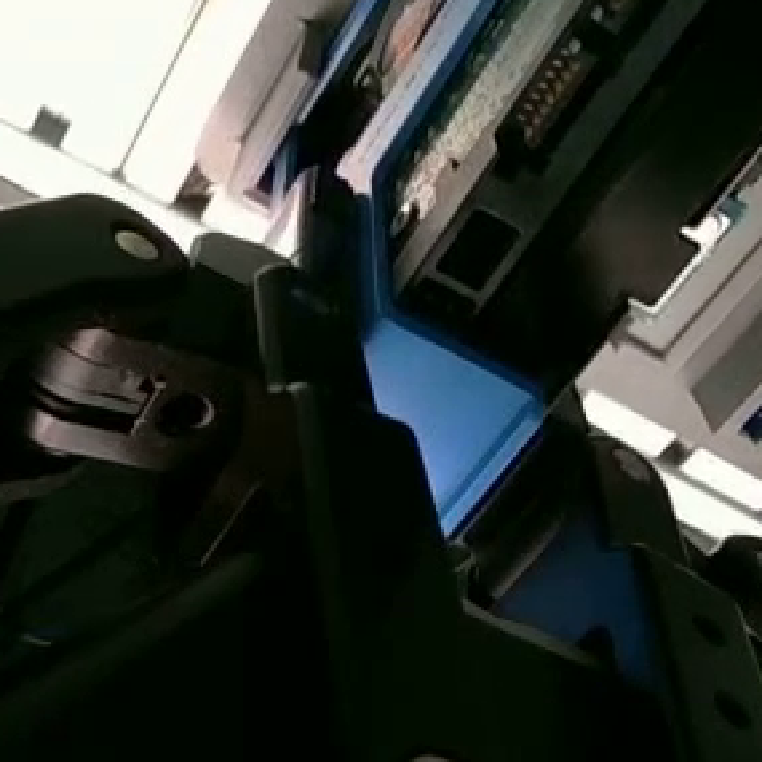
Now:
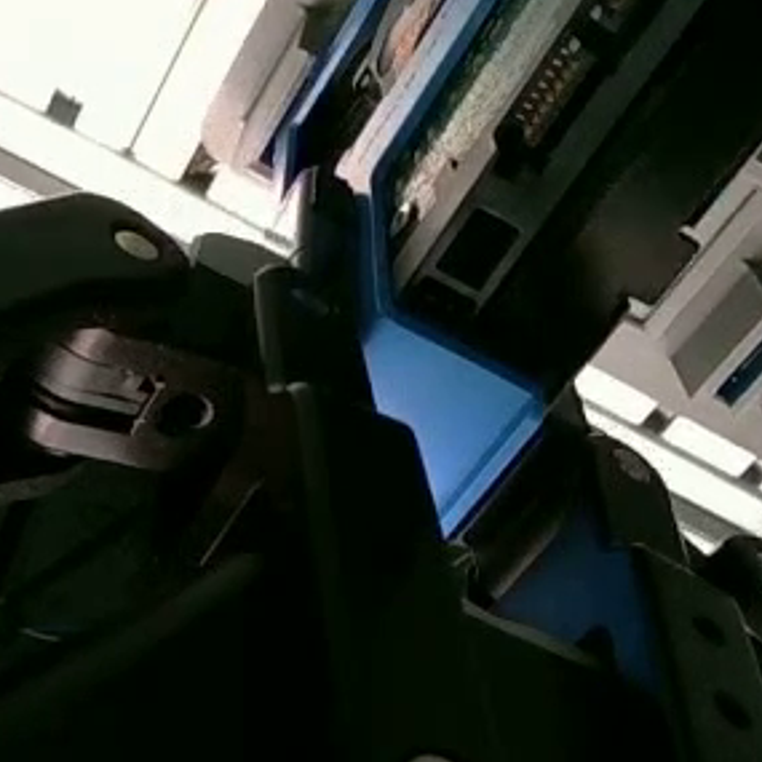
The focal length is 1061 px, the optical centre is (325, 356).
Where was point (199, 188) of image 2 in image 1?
[193, 211]
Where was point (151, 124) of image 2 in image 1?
[142, 143]
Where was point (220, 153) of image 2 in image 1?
[216, 175]
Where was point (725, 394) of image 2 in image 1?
[751, 430]
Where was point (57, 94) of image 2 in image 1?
[43, 112]
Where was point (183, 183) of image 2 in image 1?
[176, 205]
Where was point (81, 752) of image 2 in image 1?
on the gripper
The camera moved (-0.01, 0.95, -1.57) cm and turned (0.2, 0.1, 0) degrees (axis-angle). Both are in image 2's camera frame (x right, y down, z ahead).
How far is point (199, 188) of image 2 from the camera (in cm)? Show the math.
Same point in image 1: (193, 211)
Lens distortion: small
Without the rotation = (193, 211) rotated by (-0.2, -0.1, 0) degrees = (191, 215)
Disparity in y = 215 − 188 = 27 px
Pixels from centre = 215 − 356 = -141 px
Depth = (focal length × move down − pixels from centre × move ahead) ÷ disparity = (1061 × 0.95 − (-141) × (-1.57)) ÷ 27 = (1007.95 − 221.37) ÷ 27 = 786.58 ÷ 27 = 29.1 cm
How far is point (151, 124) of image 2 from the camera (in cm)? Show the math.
Same point in image 1: (142, 143)
Lens distortion: small
Without the rotation = (142, 143) rotated by (-0.2, -0.1, 0) degrees = (140, 147)
Disparity in y = 147 − 124 = 23 px
Pixels from centre = 147 − 356 = -209 px
Depth = (focal length × move down − pixels from centre × move ahead) ÷ disparity = (1061 × 0.95 − (-209) × (-1.57)) ÷ 23 = (1007.95 − 328.13) ÷ 23 = 679.82 ÷ 23 = 29.6 cm
